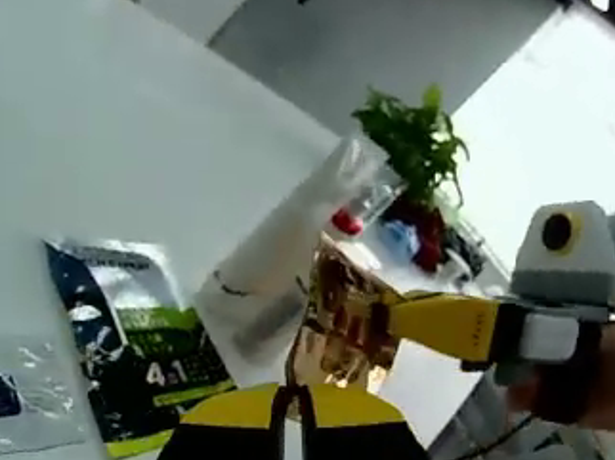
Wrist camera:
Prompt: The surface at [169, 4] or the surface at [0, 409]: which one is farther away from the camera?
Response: The surface at [169, 4].

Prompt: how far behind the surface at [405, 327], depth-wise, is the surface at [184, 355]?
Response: About 10.7 centimetres.

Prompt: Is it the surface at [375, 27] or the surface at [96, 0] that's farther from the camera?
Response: The surface at [375, 27].

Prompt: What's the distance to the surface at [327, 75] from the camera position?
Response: About 286.7 centimetres.

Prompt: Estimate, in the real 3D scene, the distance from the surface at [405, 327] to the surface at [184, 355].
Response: About 17.1 centimetres.

